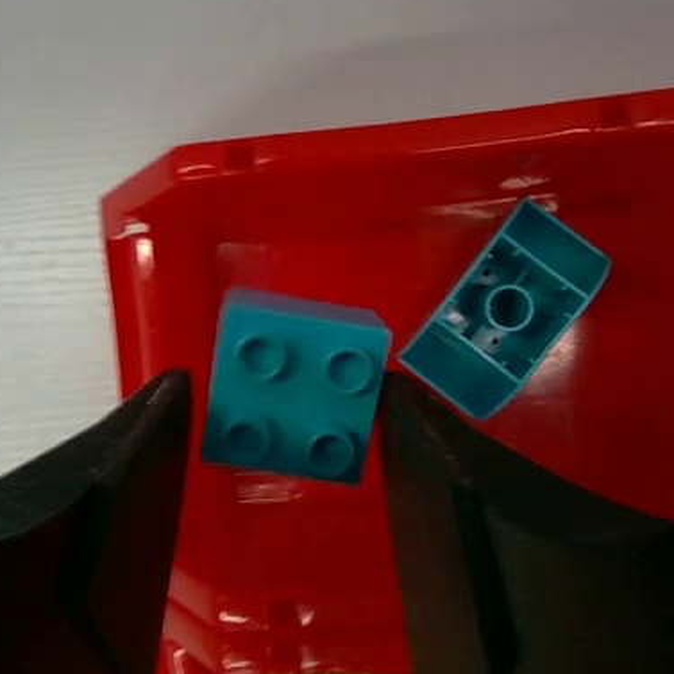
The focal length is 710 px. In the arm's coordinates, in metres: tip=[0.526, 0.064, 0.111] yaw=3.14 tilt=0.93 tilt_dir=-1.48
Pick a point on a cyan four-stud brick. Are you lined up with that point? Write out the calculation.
Cyan four-stud brick: pixel (295, 387)
Going straight down, the gripper lands at: (281, 385)
Offset right in the image: about 0.005 m
Offset up in the image: about 0.000 m
Image right, in the arm's axes = (cos(yaw), sin(yaw)) = (cos(3.14), sin(3.14)) = (-1.000, 0.002)
Image up, in the arm's axes = (-sin(yaw), cos(yaw)) = (-0.002, -1.000)
Move = offset right * image right + offset up * image up = 0.005 * (-1.000, 0.002) + 0.000 * (-0.002, -1.000) = (-0.005, 0.000) m
New position = tip + move = (0.526, 0.064) + (-0.005, 0.000) = (0.521, 0.064) m
Length of the move = sqrt((-0.005)^2 + 0.000^2) = 0.005 m
Lined up (within 0.02 m)? 0.005 < 0.02, so yes
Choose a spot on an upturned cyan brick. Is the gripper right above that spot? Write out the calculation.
Upturned cyan brick: pixel (503, 308)
Going straight down, the gripper lands at: (281, 385)
Offset right in the image: about 0.055 m
Offset up in the image: about 0.017 m
Image right, in the arm's axes = (cos(yaw), sin(yaw)) = (cos(3.14), sin(3.14)) = (-1.000, 0.002)
Image up, in the arm's axes = (-sin(yaw), cos(yaw)) = (-0.002, -1.000)
Move = offset right * image right + offset up * image up = 0.055 * (-1.000, 0.002) + 0.017 * (-0.002, -1.000) = (-0.055, -0.017) m
New position = tip + move = (0.526, 0.064) + (-0.055, -0.017) = (0.471, 0.047) m
Length of the move = sqrt((-0.055)^2 + (-0.017)^2) = 0.058 m
Lined up (within 0.02 m)? 0.058 >= 0.02, so no
